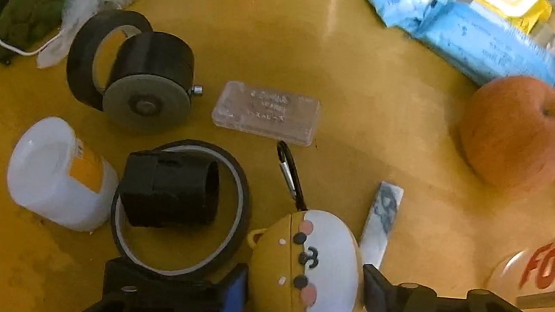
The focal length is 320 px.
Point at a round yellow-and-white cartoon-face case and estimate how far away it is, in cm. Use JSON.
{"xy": [310, 274], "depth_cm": 11.8}
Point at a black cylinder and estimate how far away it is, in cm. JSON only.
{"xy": [176, 192], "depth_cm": 15.1}
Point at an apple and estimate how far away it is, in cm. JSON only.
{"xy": [515, 129], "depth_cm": 15.3}
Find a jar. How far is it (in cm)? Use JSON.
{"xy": [58, 174], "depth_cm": 13.0}
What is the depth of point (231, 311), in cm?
9.8
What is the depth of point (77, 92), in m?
0.165
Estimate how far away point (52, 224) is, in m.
0.179
